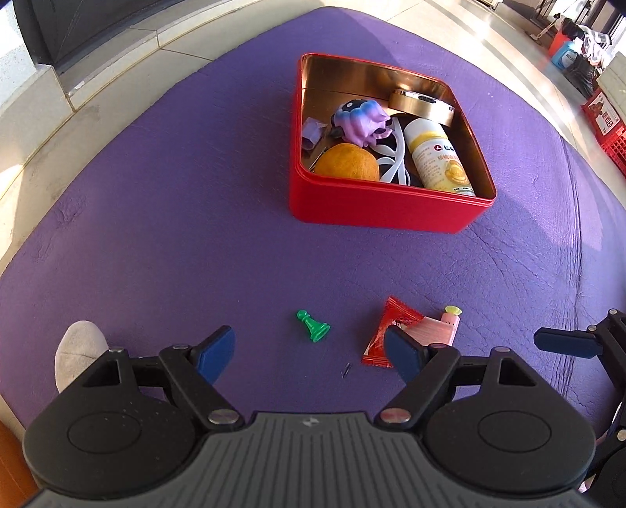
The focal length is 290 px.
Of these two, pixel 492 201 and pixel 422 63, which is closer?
pixel 492 201

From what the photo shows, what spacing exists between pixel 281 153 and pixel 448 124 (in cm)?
17.3

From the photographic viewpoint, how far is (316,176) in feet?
0.626

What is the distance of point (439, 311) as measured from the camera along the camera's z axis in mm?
234

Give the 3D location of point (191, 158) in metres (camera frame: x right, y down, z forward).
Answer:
(-0.112, -0.101, 0.254)

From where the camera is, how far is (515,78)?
20.23 inches

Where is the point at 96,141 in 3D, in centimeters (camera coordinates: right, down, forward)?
(-26.0, -15.0, 27.1)

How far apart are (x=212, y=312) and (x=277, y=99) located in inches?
9.57

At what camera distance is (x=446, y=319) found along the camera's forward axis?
0.715ft

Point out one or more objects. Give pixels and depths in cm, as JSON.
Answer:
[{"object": "red tin", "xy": [387, 211], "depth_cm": 22.5}]

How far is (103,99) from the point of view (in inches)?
11.78

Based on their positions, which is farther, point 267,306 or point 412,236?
point 412,236

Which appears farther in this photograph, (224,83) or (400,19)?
(400,19)

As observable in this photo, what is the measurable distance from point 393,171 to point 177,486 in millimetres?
240

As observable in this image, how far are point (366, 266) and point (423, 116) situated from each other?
0.520ft

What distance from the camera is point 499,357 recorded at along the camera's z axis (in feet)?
0.256

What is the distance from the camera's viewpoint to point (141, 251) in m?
0.216

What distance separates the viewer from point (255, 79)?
0.310m
